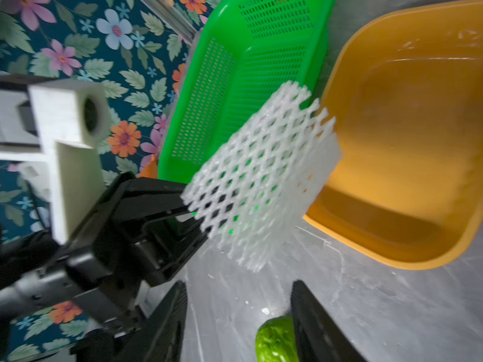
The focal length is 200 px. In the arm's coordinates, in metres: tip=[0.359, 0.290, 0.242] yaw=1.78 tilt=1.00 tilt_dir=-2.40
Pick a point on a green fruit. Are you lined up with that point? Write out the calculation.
Green fruit: pixel (274, 337)
Going straight down, the gripper lands at: (343, 270)
Error right in the picture ≈ -0.075 m
Error up in the picture ≈ -0.070 m
Picture right, in the arm's axes = (cos(yaw), sin(yaw)) = (cos(1.78), sin(1.78)) = (-0.208, 0.978)
Picture up, in the arm's axes = (-sin(yaw), cos(yaw)) = (-0.978, -0.208)
Move = error right · picture right + error up · picture up = -0.075 · (-0.208, 0.978) + (-0.070) · (-0.978, -0.208) = (0.084, -0.059) m
Goal = tip + move = (0.359, 0.290) + (0.084, -0.059) = (0.443, 0.231) m
Length of the move = √(0.084² + (-0.059)²) = 0.103 m
Lined up (within 0.02 m)? 0.103 ≥ 0.02, so no
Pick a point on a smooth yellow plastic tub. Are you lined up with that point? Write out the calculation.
Smooth yellow plastic tub: pixel (417, 96)
Going straight down, the gripper lands at: (343, 270)
Error right in the picture ≈ 0.115 m
Error up in the picture ≈ 0.189 m
Picture right, in the arm's axes = (cos(yaw), sin(yaw)) = (cos(1.78), sin(1.78)) = (-0.208, 0.978)
Picture up, in the arm's axes = (-sin(yaw), cos(yaw)) = (-0.978, -0.208)
Move = error right · picture right + error up · picture up = 0.115 · (-0.208, 0.978) + 0.189 · (-0.978, -0.208) = (-0.209, 0.073) m
Goal = tip + move = (0.359, 0.290) + (-0.209, 0.073) = (0.150, 0.363) m
Length of the move = √((-0.209)² + 0.073²) = 0.221 m
Lined up (within 0.02 m)? 0.221 ≥ 0.02, so no
